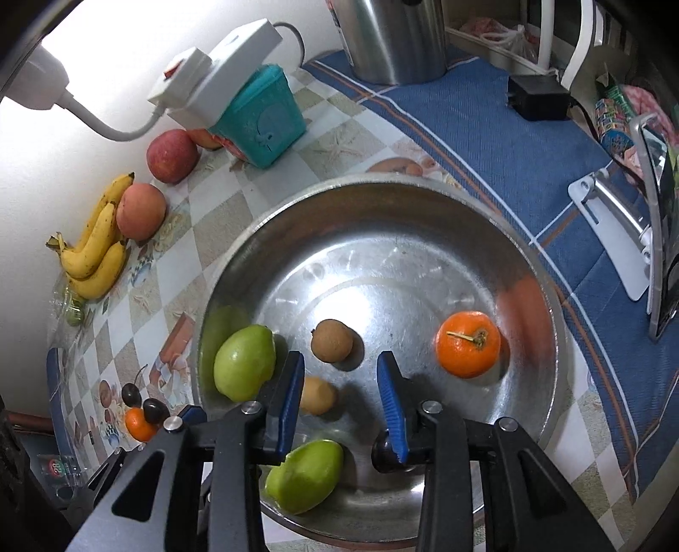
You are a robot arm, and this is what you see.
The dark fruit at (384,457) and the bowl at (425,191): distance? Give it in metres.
They're about 0.156 m apart.

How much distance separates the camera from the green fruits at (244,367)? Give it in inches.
Close to 5.8 in.

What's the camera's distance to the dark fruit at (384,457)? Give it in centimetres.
Depth: 12.1 cm.

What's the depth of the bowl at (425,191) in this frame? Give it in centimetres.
The bowl at (425,191) sits about 14.5 cm away.

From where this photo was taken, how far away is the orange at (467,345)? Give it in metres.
Close to 0.116 m.

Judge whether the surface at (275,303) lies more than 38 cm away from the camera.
no

